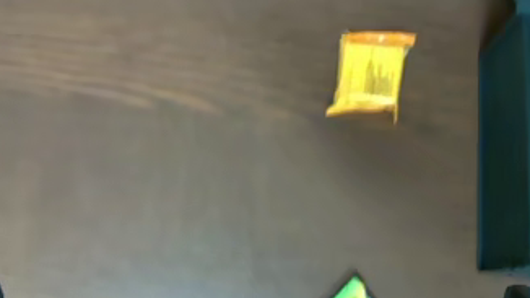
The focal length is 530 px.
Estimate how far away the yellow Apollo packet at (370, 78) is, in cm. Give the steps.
Real size ≈ 6.8 cm
Edge pixels: (364, 111), (379, 33)
Size in pixels = sqrt((379 - 364)^2 + (111 - 33)^2) = 79 px
Depth = focal length * real size / size in pixels = 530 * 6.8 / 79 = 45.6 cm
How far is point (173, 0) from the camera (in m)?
0.487
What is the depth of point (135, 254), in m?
0.417
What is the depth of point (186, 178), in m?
0.435
